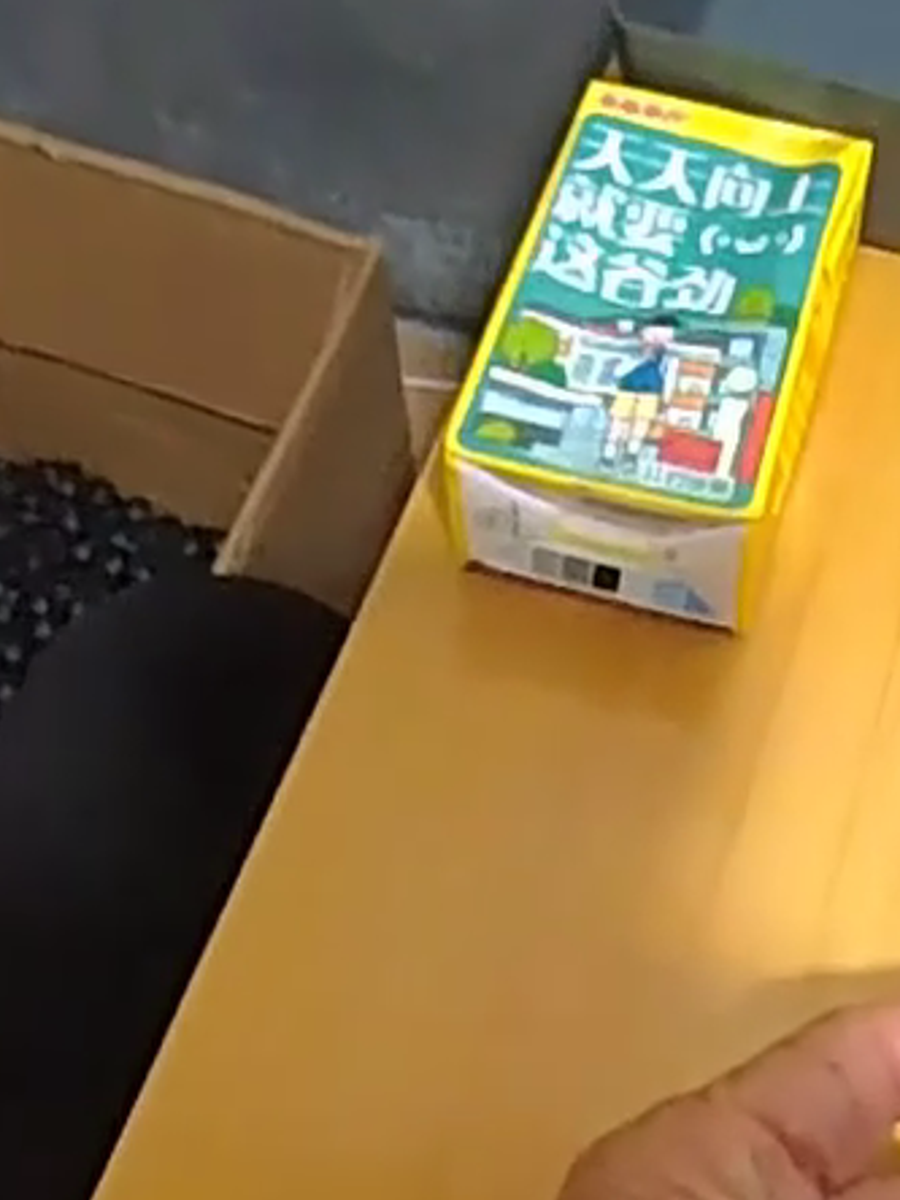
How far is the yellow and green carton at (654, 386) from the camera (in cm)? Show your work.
Edges: (712, 103), (571, 593)
Real size ≈ 10.8 cm
Apparent size = √((712 - 571)² + (593 - 103)²) = 510 px
Focal length ≈ 1830 px
Depth = focal length × real size / apparent size = 1830 × 10.8 / 510 = 38.8 cm
